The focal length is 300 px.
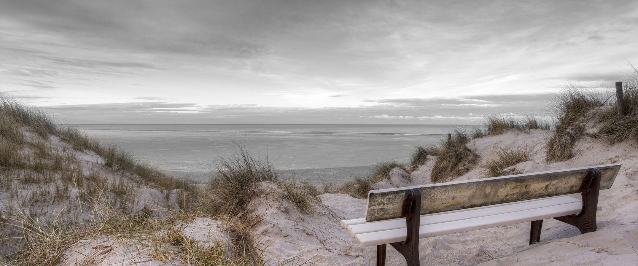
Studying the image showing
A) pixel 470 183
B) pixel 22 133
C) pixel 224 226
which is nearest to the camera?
pixel 470 183

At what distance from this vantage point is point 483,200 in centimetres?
244

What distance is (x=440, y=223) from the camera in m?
2.45

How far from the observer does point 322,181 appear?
372 inches

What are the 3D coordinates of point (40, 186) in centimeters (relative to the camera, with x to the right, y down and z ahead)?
(-426, 82, 457)

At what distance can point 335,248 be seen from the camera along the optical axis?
11.5 feet

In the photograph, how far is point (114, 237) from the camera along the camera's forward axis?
275cm

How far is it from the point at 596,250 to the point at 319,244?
2.51m

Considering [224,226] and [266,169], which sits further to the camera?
[266,169]

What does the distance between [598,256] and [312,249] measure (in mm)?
2455

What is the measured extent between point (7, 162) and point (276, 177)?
4.40 m

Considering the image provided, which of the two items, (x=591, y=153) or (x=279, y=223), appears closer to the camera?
(x=279, y=223)

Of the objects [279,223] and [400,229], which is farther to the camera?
[279,223]

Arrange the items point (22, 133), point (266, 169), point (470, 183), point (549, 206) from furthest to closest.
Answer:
point (22, 133)
point (266, 169)
point (549, 206)
point (470, 183)

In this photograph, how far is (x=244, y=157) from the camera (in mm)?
4805

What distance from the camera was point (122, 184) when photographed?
563cm

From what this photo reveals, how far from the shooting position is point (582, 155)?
6.01 meters

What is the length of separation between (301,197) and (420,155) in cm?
881

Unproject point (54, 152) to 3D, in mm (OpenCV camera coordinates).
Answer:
(-5483, 398, 6213)

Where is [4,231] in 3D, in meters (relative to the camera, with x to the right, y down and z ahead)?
(-3.82, 1.20, 3.64)

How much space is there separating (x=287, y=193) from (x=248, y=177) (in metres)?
0.74

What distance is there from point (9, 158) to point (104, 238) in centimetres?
385

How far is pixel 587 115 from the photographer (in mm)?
6814
